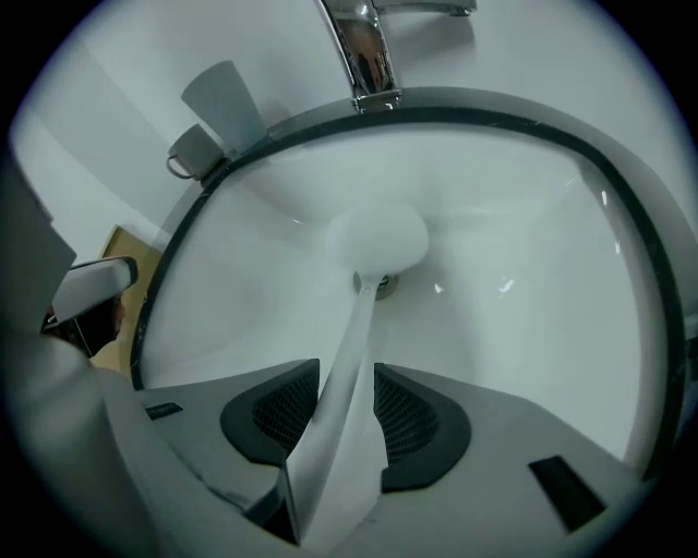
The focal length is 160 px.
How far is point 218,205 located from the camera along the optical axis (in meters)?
0.199

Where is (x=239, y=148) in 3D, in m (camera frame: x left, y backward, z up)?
(0.161, -0.178, 0.188)

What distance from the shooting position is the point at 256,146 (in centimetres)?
17.8

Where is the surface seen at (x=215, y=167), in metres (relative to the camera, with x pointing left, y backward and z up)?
(0.271, -0.242, 0.223)

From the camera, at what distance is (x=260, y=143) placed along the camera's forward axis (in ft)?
0.591

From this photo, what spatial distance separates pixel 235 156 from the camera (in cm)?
18.7

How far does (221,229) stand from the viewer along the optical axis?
8.10 inches

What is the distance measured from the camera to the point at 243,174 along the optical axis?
20.7 cm

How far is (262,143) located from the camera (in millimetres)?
179

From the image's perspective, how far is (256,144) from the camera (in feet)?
0.594

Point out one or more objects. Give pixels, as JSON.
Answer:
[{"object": "drain", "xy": [382, 289]}]
